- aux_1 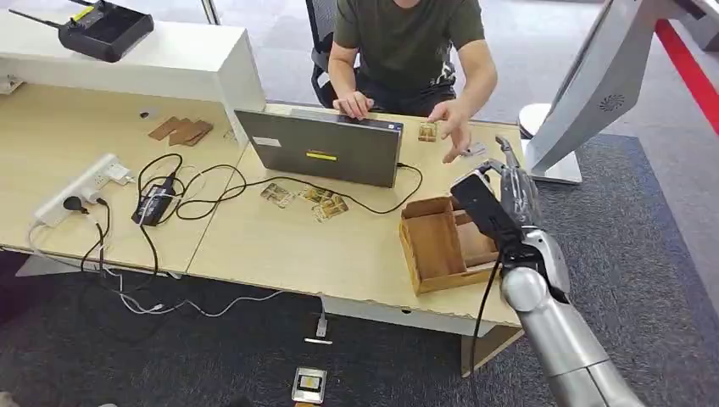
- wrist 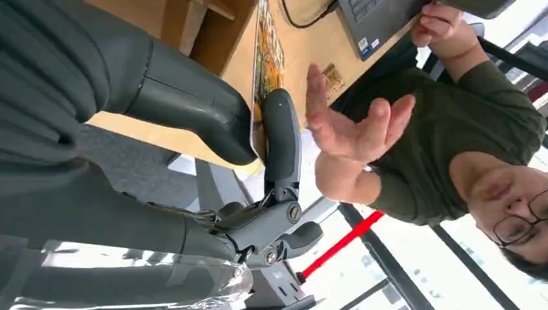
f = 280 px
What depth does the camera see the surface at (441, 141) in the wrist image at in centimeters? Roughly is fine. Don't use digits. Sixty-three centimetres.
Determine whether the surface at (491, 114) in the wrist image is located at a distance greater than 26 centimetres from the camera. Yes.
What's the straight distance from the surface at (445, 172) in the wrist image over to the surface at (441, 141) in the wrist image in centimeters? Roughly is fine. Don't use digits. Seven centimetres.
